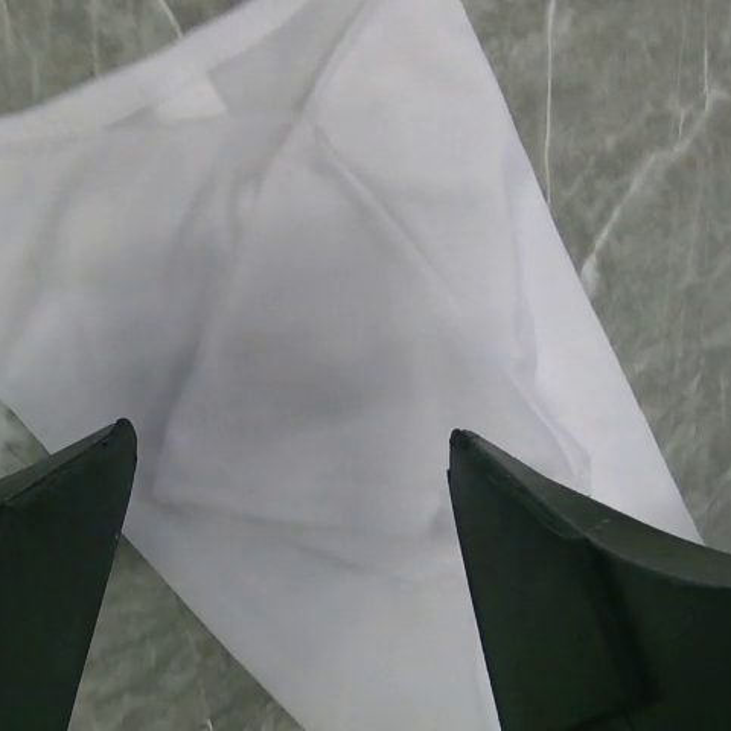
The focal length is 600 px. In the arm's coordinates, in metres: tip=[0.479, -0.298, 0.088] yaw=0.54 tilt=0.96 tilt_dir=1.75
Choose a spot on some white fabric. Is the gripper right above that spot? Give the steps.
White fabric: at (273, 244)
Spot straight below the gripper: (208, 417)
Gap right in the image ≈ 0.023 m
Gap up in the image ≈ 0.063 m
Image right, in the arm's axes = (cos(yaw), sin(yaw)) = (cos(0.54), sin(0.54)) = (0.858, 0.514)
Image up, in the arm's axes = (-sin(yaw), cos(yaw)) = (-0.514, 0.858)
Move = gap right × image right + gap up × image up = 0.023 × (0.858, 0.514) + 0.063 × (-0.514, 0.858) = (-0.013, 0.066) m
New position = tip + move = (0.479, -0.298) + (-0.013, 0.066) = (0.466, -0.232) m
Distance to move = √((-0.013)² + 0.066²) = 0.067 m
Lined up (within 0.02 m)? 0.067 ≥ 0.02, so no
